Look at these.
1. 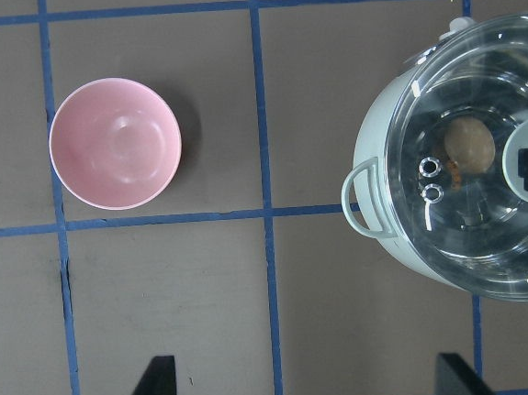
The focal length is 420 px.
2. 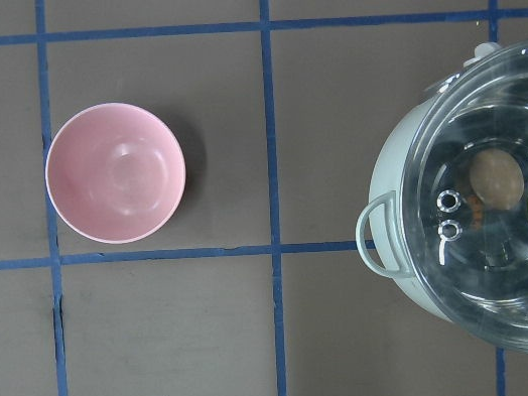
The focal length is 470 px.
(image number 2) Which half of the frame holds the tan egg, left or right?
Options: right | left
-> right
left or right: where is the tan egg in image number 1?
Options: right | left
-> right
